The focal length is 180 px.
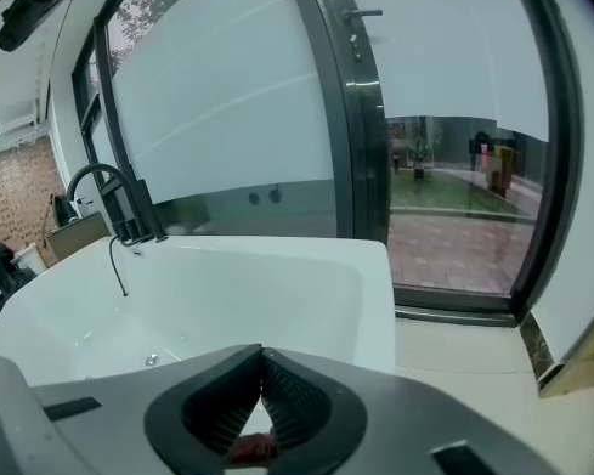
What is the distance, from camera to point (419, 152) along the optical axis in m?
0.544

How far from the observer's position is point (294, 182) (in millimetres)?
753

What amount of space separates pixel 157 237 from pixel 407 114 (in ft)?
2.820

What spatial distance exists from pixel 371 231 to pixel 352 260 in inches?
19.75

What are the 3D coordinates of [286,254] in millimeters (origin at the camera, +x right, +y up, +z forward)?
(-17, -26, 282)

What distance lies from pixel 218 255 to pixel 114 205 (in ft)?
7.654

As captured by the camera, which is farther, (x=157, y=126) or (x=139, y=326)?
(x=157, y=126)

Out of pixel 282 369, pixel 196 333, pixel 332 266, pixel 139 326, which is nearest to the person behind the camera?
pixel 282 369

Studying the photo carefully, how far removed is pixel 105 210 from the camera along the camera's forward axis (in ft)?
4.694

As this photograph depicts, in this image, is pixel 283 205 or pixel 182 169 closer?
pixel 283 205

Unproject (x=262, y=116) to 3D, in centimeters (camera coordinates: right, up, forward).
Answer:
(-12.0, 48.9, 66.7)

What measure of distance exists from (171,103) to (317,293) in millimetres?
1179

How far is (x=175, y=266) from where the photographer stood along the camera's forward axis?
0.409 metres

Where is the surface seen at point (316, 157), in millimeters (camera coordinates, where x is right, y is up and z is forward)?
(77, 301, 678)

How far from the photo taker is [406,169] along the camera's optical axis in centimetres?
58.5

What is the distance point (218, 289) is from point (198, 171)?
798 millimetres

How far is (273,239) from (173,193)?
1.084 meters

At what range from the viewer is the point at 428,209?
621 millimetres

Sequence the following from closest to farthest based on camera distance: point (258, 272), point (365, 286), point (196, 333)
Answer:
point (365, 286) < point (258, 272) < point (196, 333)

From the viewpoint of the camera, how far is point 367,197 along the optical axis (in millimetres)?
645

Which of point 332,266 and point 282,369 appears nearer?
point 282,369

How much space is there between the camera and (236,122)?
27.95 inches

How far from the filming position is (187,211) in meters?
1.063
